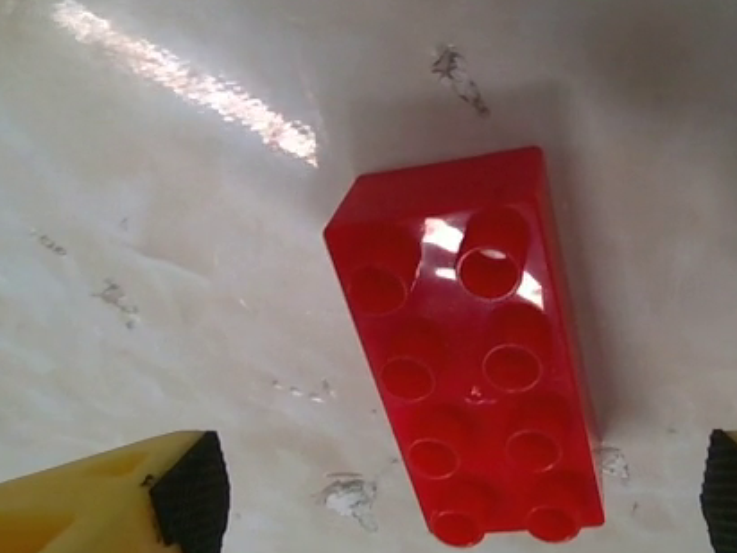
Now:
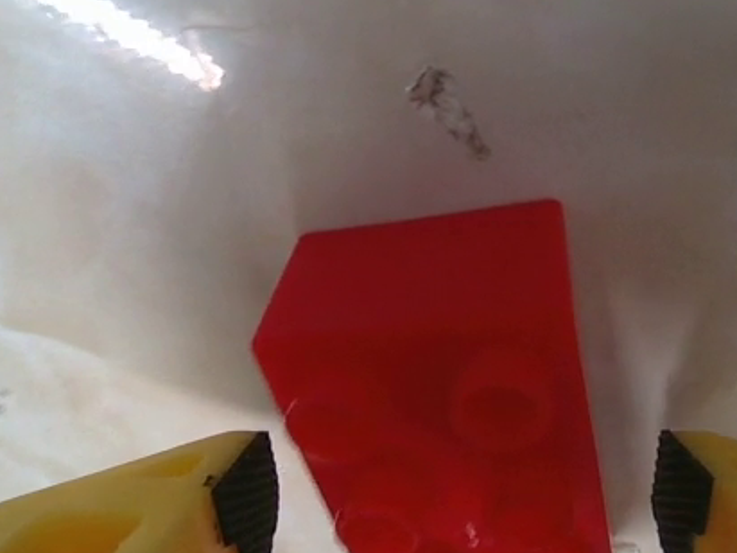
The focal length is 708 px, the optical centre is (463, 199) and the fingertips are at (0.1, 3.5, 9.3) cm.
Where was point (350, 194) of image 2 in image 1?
[391, 144]
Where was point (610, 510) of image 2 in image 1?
[596, 415]
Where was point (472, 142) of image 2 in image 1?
[477, 104]
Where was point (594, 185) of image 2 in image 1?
[564, 136]
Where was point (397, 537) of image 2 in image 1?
[422, 379]
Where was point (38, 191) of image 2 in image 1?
[173, 145]
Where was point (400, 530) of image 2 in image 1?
[425, 373]
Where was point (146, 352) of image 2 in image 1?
[242, 273]
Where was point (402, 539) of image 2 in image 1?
[426, 380]
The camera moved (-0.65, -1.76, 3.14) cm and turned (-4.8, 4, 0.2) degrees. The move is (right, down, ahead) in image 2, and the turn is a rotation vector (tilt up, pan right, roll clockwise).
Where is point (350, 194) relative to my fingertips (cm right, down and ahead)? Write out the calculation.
Match in image 1: (391, 144)
Lens distortion: small
Corrected for the turn = (391, 144) rotated by (4.8, -4, -0.2) degrees = (339, 83)
Parallax in y = 83 − 194 = -111 px
Pixels from centre = 83 − 199 = -116 px
Depth = (focal length × move down − pixels from centre × move ahead) / parallax = (708 × (-1.76) − (-116) × 3.14) / (-111) = (-1246.08 − (-364.24)) / (-111) = -881.84 / (-111) = 7.9 cm
Right of the camera = (x − centre x) × depth / focal length = (350 − 463) × 7.9 / 708 = -1.3 cm
Down from the camera = (y − centre y) × depth / focal length = (194 − 199) × 7.9 / 708 = -0.1 cm
Offset = (right, down, depth) − fingertips = (-1.3, -0.1, 7.9) − (0.1, 3.5, 9.3) = (-1.4, -3.6, -1.4) cm
Would closing now pinch that exact spot? no
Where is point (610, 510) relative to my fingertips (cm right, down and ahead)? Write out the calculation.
Match in image 1: (596, 415)
Lens distortion: small
Corrected for the turn = (596, 415) rotated by (4.8, -4, -0.2) degrees = (544, 349)
Parallax in y = 349 − 510 = -161 px
Pixels from centre = 349 − 199 = 150 px
Depth = (focal length × move down − pixels from centre × move ahead) / parallax = (708 × (-1.76) − 150 × 3.14) / (-161) = (-1246.08 − 471) / (-161) = -1717.08 / (-161) = 10.7 cm
Right of the camera = (x − centre x) × depth / focal length = (610 − 463) × 10.7 / 708 = 2.2 cm
Down from the camera = (y − centre y) × depth / focal length = (510 − 199) × 10.7 / 708 = 4.7 cm
Offset = (right, down, depth) − fingertips = (2.2, 4.7, 10.7) − (0.1, 3.5, 9.3) = (2.1, 1.2, 1.4) cm
Would closing now pinch that exact spot? maybe
